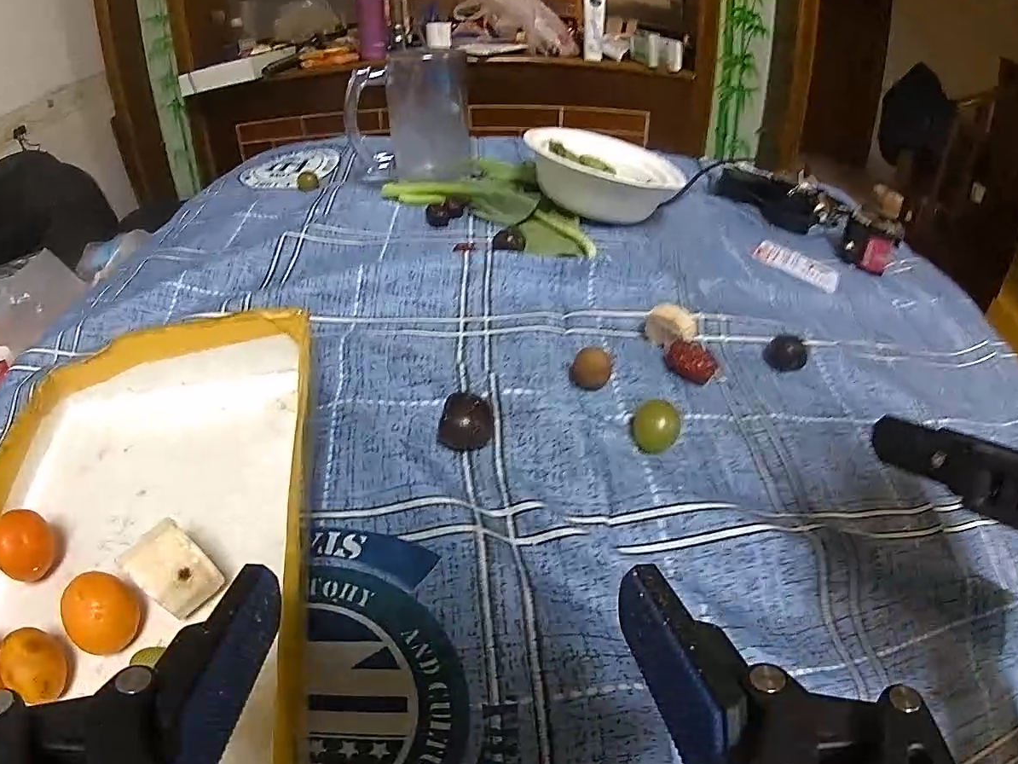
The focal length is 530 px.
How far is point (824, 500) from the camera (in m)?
0.210
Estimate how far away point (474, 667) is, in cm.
17.1
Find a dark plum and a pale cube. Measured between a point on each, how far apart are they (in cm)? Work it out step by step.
Dark plum: at (466, 419), depth ≈ 23.5 cm
Pale cube: at (170, 580), depth ≈ 16.7 cm
Difference across the image ≈ 12.5 cm
Depth difference = 23.5 - 16.7 = 6.8 cm
Distance = sqrt(difference across the image^2 + depth difference^2) = sqrt(12.5^2 + 6.8^2) = 14.2 cm
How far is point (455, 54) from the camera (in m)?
0.390
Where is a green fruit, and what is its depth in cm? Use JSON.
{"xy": [654, 426], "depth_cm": 23.4}
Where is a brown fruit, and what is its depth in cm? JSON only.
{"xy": [590, 368], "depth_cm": 26.2}
